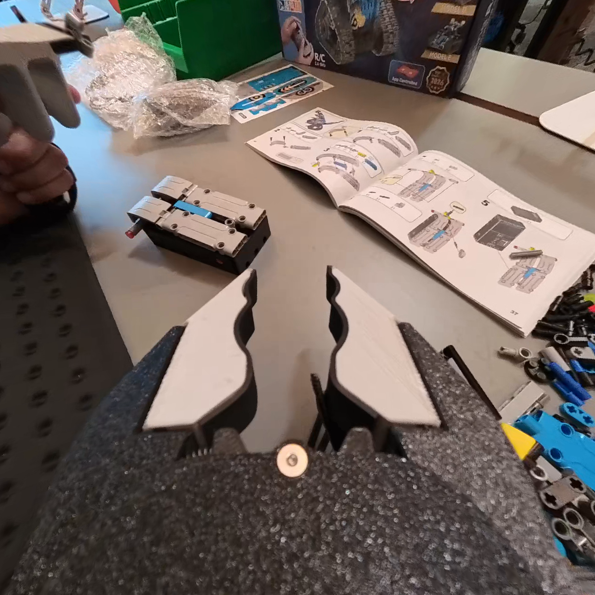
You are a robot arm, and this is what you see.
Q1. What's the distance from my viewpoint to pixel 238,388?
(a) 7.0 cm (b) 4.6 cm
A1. a

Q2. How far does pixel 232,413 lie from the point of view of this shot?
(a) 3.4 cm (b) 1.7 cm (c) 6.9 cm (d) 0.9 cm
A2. c

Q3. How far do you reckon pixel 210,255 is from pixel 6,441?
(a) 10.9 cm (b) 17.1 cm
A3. b

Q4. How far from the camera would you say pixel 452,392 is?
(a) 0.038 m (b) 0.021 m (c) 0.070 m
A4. c

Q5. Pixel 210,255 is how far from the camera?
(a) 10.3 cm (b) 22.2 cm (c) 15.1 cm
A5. b

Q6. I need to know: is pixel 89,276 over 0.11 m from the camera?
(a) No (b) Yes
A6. b

